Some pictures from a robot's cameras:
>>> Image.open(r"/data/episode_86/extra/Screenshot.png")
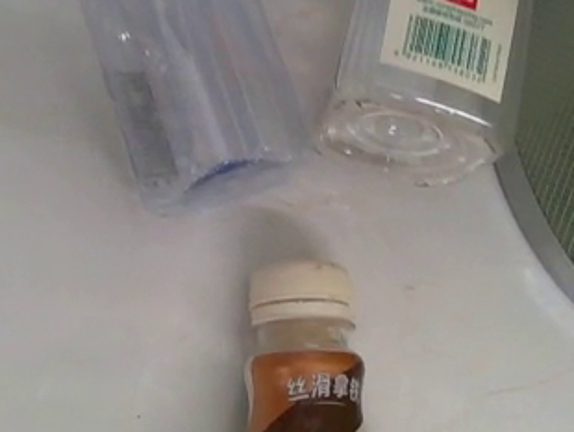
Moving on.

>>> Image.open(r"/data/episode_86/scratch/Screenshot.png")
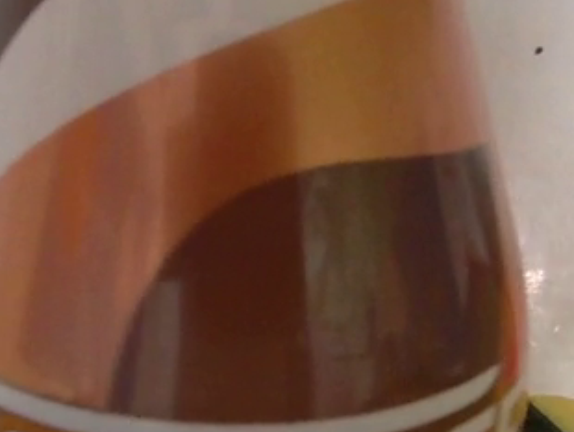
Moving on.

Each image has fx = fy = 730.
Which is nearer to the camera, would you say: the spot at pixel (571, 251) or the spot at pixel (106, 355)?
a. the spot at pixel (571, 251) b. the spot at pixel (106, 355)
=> b. the spot at pixel (106, 355)
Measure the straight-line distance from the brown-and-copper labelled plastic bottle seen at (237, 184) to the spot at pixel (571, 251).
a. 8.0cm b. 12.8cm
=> a. 8.0cm
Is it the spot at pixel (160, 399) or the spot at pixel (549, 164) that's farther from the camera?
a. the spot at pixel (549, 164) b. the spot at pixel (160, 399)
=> a. the spot at pixel (549, 164)
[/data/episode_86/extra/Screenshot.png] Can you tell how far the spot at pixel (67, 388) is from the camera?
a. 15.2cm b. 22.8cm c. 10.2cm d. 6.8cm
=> b. 22.8cm
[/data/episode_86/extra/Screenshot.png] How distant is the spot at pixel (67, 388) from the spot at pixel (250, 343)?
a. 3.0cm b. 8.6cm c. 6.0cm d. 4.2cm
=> c. 6.0cm
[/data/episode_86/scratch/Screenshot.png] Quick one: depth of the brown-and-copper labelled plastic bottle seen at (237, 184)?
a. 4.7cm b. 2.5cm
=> a. 4.7cm
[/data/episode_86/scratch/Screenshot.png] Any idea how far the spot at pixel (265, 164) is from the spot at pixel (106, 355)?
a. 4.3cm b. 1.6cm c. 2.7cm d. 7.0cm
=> b. 1.6cm
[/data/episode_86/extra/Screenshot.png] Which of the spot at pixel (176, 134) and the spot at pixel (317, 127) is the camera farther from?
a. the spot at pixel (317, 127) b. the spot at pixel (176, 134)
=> a. the spot at pixel (317, 127)
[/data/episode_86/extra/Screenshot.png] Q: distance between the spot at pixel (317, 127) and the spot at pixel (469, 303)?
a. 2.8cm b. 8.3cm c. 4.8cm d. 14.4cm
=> b. 8.3cm
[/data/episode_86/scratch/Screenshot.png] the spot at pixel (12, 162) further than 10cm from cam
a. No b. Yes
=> a. No
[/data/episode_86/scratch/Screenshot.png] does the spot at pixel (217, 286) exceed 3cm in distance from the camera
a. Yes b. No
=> a. Yes
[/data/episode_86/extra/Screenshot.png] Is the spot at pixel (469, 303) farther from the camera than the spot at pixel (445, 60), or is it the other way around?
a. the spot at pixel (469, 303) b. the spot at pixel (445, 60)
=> a. the spot at pixel (469, 303)
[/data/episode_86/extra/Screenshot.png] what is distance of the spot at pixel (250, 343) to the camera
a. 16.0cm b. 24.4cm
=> b. 24.4cm
